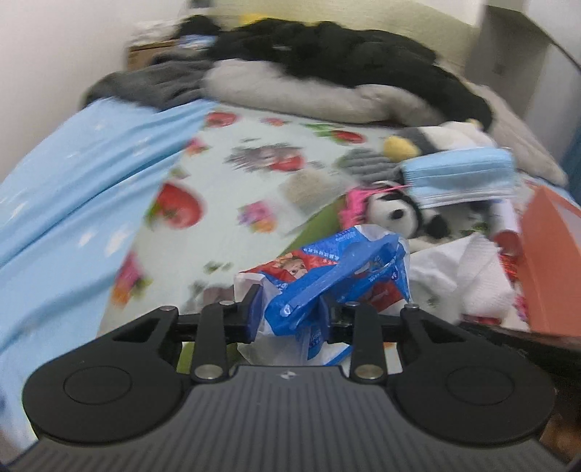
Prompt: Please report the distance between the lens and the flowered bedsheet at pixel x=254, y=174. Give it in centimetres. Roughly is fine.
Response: Depth: 39 centimetres.

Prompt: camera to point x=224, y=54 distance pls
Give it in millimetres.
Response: 717 millimetres, roughly.

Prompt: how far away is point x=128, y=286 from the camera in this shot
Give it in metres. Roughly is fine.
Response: Depth: 0.20 metres.

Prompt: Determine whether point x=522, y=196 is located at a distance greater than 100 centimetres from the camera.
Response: nope

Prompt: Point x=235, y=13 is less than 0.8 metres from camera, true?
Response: nope

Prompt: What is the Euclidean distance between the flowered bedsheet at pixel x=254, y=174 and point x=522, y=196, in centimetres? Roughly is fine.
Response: Straight line: 64 centimetres.

